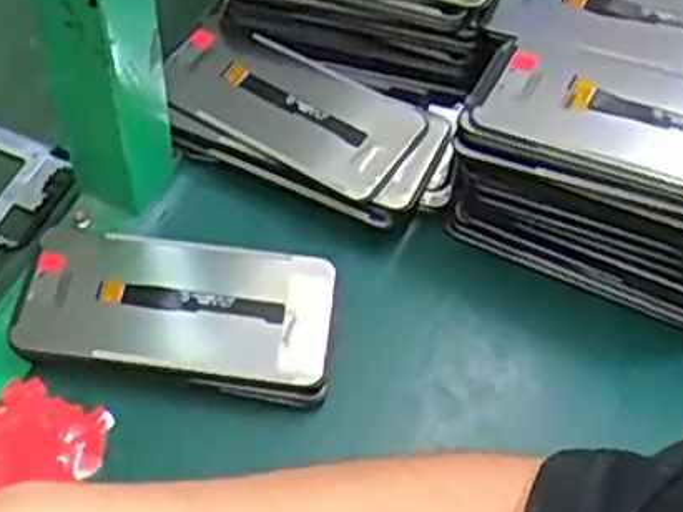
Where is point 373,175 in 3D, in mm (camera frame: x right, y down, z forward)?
(17, -44, 534)

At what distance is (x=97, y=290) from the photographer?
1.611 ft

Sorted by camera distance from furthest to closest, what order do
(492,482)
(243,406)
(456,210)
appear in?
(456,210), (243,406), (492,482)

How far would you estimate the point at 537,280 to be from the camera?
540 millimetres

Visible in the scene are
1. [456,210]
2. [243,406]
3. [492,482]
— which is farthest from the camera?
[456,210]

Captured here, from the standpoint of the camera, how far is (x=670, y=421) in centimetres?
50.3

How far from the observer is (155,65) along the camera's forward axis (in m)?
0.49

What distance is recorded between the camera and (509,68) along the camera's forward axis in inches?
20.25

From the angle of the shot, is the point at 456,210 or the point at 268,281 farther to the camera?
the point at 456,210

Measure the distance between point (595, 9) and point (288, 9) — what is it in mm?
173

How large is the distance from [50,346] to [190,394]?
7.3cm

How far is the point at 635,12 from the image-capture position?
55.0 cm

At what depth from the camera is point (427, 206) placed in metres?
0.56

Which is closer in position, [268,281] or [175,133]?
[268,281]

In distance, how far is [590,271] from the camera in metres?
0.53

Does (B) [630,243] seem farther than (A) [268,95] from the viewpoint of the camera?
No

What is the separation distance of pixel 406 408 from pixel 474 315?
67 mm

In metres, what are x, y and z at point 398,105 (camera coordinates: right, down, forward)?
(0.032, -0.085, 0.557)

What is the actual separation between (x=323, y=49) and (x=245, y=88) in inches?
2.04

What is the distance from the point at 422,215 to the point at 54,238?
20.3 centimetres

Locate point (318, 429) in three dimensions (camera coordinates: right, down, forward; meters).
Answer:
(-0.012, 0.086, 0.485)

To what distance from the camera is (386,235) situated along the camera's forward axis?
54.1 centimetres
